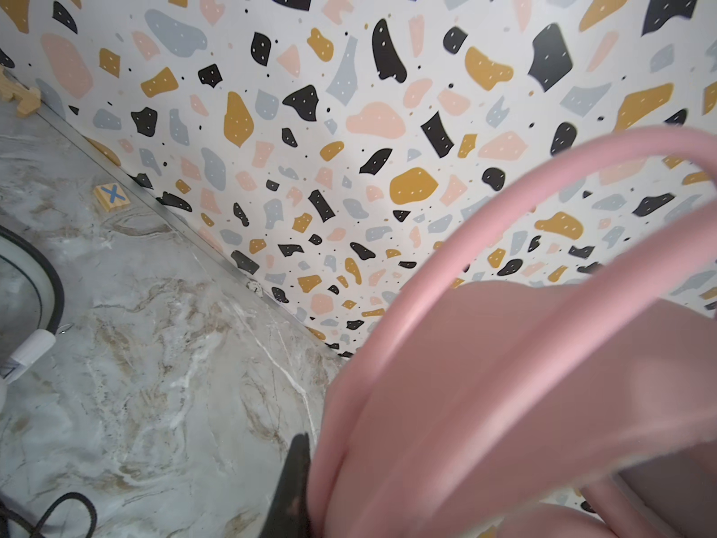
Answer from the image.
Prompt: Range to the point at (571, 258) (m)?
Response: ~0.542 metres

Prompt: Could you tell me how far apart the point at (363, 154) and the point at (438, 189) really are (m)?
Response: ~0.121 metres

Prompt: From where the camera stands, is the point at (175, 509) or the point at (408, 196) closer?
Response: the point at (175, 509)

